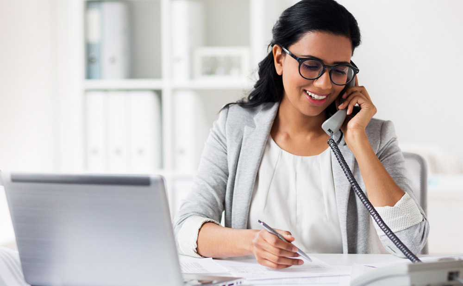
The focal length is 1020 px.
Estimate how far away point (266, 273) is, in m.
2.82
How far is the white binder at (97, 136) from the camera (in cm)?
431.1
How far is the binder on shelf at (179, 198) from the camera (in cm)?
432.7
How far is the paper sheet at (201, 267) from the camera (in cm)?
294.5
